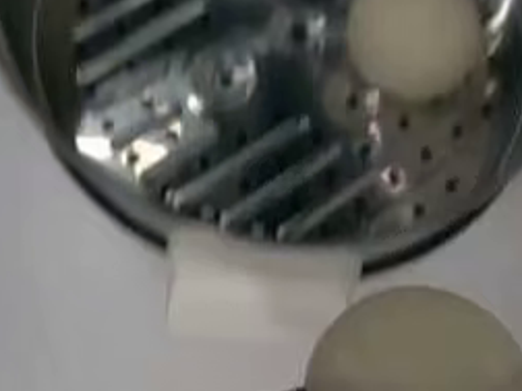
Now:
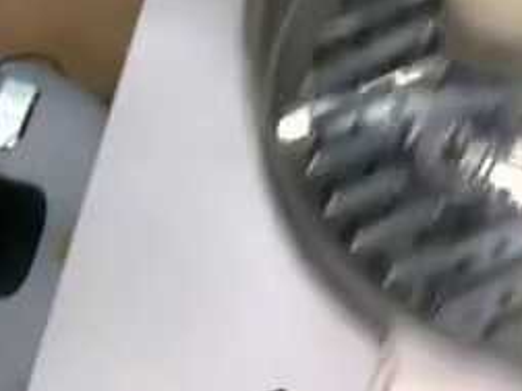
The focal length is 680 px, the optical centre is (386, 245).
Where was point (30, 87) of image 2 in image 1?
out of view
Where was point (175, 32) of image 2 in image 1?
out of view
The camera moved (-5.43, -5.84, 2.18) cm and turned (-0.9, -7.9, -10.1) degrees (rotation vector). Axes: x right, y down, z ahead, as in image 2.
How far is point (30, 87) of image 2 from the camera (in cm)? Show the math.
In image 1: out of view, so can't triangulate
Estimated depth ≈ 104.9 cm
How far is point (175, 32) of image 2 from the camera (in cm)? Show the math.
In image 1: out of view, so can't triangulate
Estimated depth ≈ 52.2 cm
